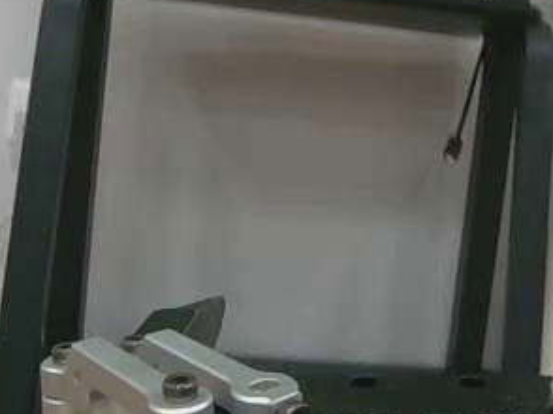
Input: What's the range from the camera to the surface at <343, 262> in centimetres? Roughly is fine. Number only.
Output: 109
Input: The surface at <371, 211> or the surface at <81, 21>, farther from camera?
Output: surface at <371, 211>
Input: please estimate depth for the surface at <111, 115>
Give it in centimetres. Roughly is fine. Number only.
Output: 106
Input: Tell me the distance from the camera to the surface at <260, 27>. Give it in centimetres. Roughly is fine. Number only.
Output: 103
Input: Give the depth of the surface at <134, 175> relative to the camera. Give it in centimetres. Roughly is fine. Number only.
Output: 108
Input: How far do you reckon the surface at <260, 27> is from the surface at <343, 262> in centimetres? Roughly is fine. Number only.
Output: 36
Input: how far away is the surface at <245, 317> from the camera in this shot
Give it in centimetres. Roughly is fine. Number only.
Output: 111
